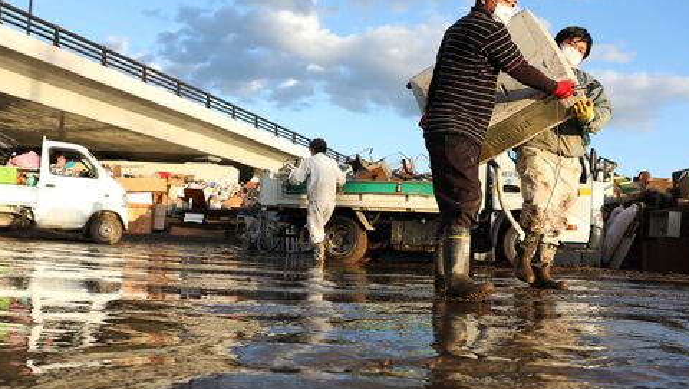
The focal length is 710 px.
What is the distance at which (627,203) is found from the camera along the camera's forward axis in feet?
46.7

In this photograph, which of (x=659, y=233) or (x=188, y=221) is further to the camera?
(x=188, y=221)

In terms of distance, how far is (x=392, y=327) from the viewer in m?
3.01

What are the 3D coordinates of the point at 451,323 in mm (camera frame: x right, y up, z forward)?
(480, -580, 3184)

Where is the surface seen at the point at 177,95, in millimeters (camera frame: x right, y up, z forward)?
(-8134, 4820, 34680)

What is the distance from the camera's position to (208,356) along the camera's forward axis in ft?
7.27

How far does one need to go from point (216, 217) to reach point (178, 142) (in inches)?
507

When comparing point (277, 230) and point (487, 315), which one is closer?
point (487, 315)

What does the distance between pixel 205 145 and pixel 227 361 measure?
1483 inches

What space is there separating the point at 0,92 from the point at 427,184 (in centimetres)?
2035

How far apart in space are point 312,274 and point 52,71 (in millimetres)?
23410

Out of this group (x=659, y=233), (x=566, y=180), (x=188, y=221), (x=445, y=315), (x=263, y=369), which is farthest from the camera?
(x=188, y=221)

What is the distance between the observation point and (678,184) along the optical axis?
44.2 ft

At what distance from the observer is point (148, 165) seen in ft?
149

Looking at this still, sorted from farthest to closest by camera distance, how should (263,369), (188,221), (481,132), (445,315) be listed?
(188,221), (481,132), (445,315), (263,369)

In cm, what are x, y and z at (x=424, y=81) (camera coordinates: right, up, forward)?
(64, 92, 573)

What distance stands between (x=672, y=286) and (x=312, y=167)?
5773 millimetres

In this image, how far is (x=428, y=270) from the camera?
10205 mm

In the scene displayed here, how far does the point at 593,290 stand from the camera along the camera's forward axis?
613cm

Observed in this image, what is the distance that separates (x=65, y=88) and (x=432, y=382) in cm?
2983

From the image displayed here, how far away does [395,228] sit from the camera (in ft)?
40.0

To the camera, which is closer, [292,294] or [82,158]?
[292,294]

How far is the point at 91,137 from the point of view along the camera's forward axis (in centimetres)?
3611
